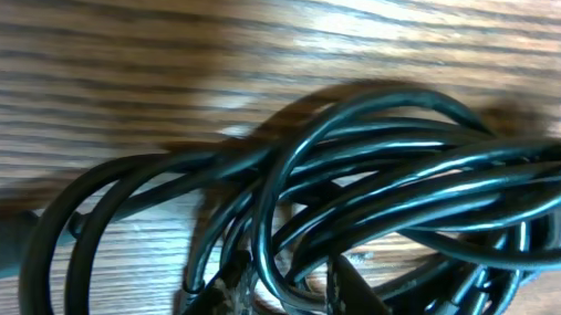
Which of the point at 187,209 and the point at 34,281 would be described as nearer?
the point at 34,281

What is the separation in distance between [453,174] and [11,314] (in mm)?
136

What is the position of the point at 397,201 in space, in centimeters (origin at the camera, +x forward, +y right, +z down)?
(8.9, 2.9, 1.1)

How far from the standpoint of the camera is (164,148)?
0.090 m

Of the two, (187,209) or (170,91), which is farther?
(187,209)

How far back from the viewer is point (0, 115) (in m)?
0.079

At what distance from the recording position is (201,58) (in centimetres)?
7.8

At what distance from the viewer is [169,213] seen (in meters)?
0.102

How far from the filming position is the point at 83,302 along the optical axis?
0.082 meters

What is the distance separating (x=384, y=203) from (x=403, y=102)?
0.085ft

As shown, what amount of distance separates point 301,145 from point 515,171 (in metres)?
0.053

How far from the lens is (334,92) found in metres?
0.088

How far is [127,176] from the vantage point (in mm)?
87

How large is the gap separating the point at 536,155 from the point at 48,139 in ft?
0.389

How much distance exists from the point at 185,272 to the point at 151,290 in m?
0.013

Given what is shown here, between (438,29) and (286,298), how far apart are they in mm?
82

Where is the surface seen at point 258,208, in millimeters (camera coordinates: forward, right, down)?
(90, -5, 12)

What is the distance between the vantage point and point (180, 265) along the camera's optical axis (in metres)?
0.114

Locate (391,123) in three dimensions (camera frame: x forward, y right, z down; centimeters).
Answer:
(9.0, 2.8, -0.9)

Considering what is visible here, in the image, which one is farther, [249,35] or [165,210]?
[165,210]

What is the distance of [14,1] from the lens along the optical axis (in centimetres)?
6.7
